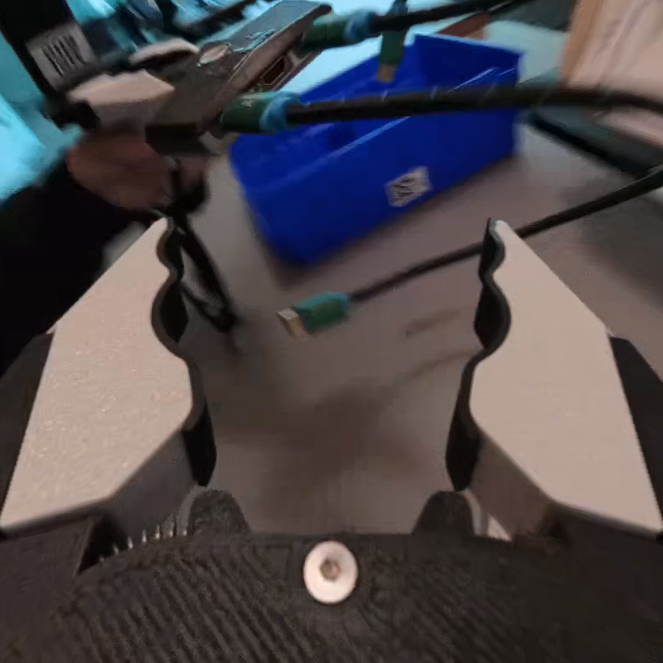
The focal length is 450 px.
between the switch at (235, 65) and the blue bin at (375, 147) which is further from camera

The blue bin is the farther one.

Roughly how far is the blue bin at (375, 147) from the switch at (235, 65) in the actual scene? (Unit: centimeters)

Approximately 24.4 centimeters.

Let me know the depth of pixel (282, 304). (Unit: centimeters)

It's roughly 43.9 centimeters from the lens.

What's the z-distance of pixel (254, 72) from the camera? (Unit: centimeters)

Roughly 16.7 centimeters.

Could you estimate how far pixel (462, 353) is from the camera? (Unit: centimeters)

33.4 centimeters.

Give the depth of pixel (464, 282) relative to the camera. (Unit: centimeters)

Pixel (464, 282) sits about 37.5 centimeters away.

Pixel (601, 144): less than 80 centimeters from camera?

Yes.

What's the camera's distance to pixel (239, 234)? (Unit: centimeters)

It's 55.7 centimeters away.

